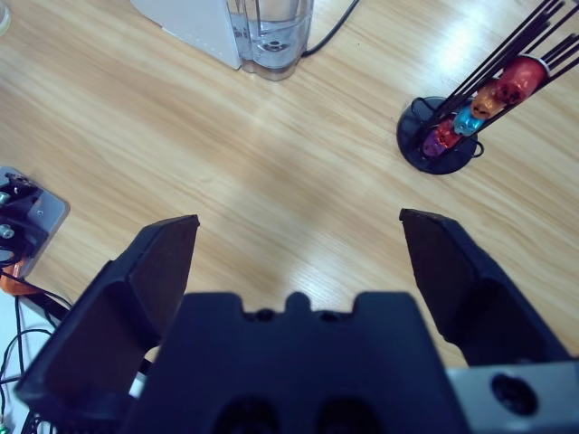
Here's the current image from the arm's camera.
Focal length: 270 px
- Camera-to-point at [375, 267] range?
[a] 0.356 m
[b] 0.529 m
- [a] 0.356 m
- Of the point at [80, 268] and the point at [104, 281], which sits deeper in the scene?
[a] the point at [104, 281]
[b] the point at [80, 268]
- [b] the point at [80, 268]
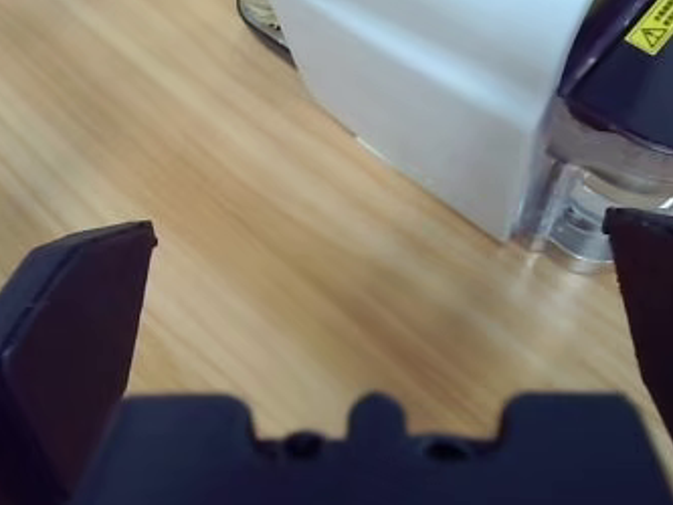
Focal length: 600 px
- Camera-to-point at [544, 237] range?
[a] 0.344 m
[b] 0.698 m
- [a] 0.344 m
- Of the point at [619, 126] and the point at [486, 263], which sits deeper in the scene?
[a] the point at [486, 263]
[b] the point at [619, 126]
- [a] the point at [486, 263]
